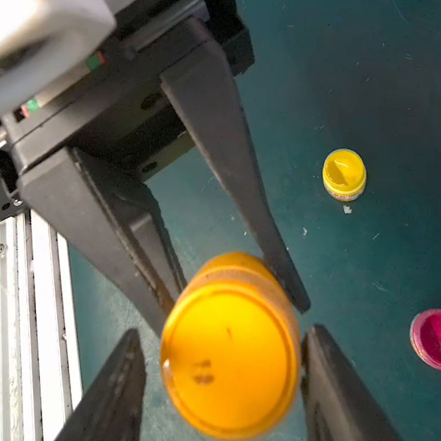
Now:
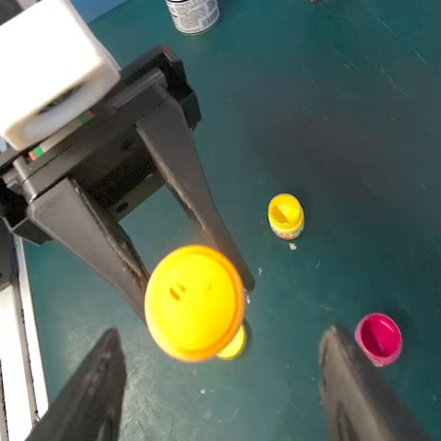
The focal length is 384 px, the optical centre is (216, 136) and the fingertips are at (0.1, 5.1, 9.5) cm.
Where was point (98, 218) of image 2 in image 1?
[105, 205]
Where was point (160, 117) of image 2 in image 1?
[193, 69]
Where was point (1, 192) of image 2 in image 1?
out of view
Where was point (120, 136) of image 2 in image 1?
[139, 91]
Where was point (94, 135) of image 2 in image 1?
[103, 90]
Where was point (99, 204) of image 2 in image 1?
[117, 172]
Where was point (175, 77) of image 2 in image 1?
[220, 7]
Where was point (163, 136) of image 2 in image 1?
[195, 96]
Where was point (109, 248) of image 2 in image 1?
[119, 245]
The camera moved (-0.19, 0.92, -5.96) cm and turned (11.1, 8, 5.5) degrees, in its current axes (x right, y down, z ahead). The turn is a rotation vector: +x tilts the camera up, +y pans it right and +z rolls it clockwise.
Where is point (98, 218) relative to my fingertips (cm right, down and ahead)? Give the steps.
Same point in image 1: (105, 205)
Lens distortion: small
With the camera's turn undone = (105, 205) rotated by (-11.1, -8, -5.5) degrees = (47, 306)
Disparity in y = 306 - 218 = 88 px
Pixels from centre = 306 - 136 = 170 px
Depth = (focal length * move down - pixels from centre * move ahead) / disparity = (384 * 0.92 - 170 * (-5.96)) / 88 = (353.28 - (-1013.2)) / 88 = 1366.48 / 88 = 15.5 cm
Right of the camera ≈ -4.8 cm
Down from the camera ≈ 3.1 cm
From the fingertips = (right, down, depth) - fingertips = (-4.8, 3.1, 15.5) - (0.1, 5.1, 9.5) = (-4.9, -2.0, 6.0) cm
Between the fingers? no
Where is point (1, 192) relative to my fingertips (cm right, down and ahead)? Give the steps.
Same point in image 1: out of view, so can't triangulate
Estimated depth ≈ 18.0 cm
Right of the camera = (x - centre x) * depth / focal length = (1 - 216) * 18.0 / 384 = -10.1 cm
Down from the camera = (y - centre y) * depth / focal length = (192 - 136) * 18.0 / 384 = 2.6 cm
From the fingertips = (right, down, depth) - fingertips = (-10.1, 2.6, 18.0) - (0.1, 5.1, 9.5) = (-10.2, -2.5, 8.5) cm
Between the fingers? no
